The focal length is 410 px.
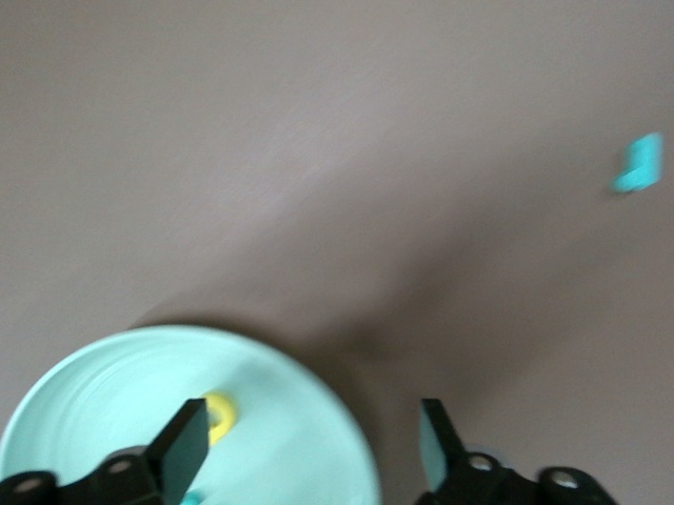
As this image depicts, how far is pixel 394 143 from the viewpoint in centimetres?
20.9

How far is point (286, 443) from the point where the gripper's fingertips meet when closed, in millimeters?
74

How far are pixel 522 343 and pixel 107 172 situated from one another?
0.24 metres

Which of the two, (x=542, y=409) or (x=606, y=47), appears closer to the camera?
(x=606, y=47)

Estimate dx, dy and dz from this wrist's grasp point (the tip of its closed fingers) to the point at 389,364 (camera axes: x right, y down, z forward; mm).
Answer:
(37, -3, 60)

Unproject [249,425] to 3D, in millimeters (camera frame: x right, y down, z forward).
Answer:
(-50, 92, 223)

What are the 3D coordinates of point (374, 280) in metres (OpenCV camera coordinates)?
(0.018, 0.012, 0.218)

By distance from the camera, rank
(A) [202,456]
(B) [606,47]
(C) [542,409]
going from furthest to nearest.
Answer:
1. (C) [542,409]
2. (B) [606,47]
3. (A) [202,456]

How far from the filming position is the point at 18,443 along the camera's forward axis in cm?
21.2

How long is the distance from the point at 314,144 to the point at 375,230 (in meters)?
0.05

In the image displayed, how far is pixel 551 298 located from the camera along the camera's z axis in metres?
0.22

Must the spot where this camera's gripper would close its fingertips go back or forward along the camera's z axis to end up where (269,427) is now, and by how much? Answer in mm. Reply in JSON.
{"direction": "forward", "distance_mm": 58}

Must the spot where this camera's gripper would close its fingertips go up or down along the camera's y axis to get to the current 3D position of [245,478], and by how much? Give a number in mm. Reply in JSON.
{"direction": "down", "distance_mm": 63}

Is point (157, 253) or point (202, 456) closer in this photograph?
point (202, 456)

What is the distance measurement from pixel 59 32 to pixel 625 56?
0.28 m

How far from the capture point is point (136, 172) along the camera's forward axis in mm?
212

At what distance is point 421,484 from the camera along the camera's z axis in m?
0.23

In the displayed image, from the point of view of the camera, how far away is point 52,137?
0.21 m

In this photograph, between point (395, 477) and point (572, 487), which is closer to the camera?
point (572, 487)

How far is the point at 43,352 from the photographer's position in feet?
0.74

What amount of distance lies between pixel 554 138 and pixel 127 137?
0.22 metres

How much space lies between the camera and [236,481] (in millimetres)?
229

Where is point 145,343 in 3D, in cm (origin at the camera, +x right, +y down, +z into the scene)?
(-9.8, 4.4, 20.4)

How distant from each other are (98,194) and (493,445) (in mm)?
257

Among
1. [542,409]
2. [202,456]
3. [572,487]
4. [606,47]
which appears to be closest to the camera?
[572,487]

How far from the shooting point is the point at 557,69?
0.666 feet

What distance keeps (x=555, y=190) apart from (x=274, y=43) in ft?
0.53
